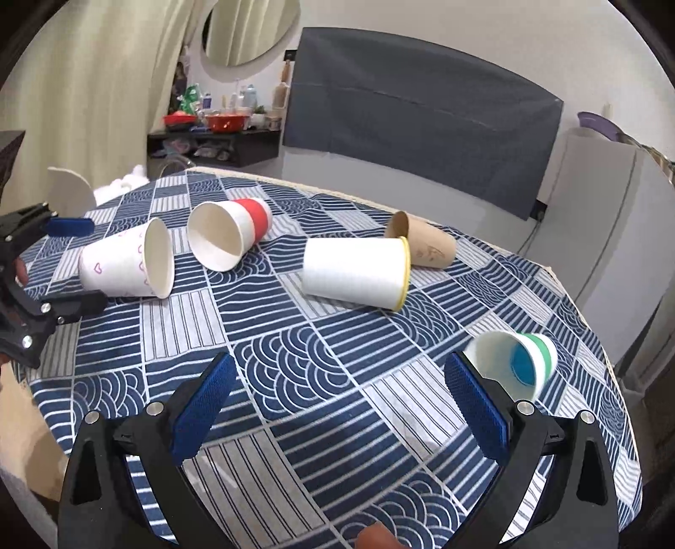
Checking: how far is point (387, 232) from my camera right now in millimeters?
357 millimetres
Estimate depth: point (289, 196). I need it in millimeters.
481 millimetres
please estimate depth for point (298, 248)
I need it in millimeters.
324 millimetres
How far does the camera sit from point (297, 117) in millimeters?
982 millimetres
